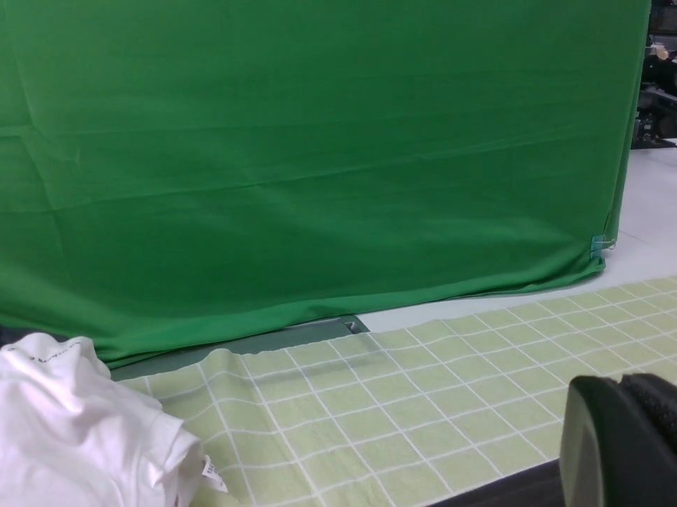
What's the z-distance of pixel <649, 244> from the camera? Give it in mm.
1004 millimetres.
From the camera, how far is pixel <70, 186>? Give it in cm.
58 centimetres.
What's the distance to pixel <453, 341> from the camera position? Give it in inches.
27 inches.
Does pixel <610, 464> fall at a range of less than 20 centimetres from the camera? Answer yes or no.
Yes.
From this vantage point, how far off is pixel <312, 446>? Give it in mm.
521 millimetres.
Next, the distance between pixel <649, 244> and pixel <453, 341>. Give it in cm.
50 centimetres.
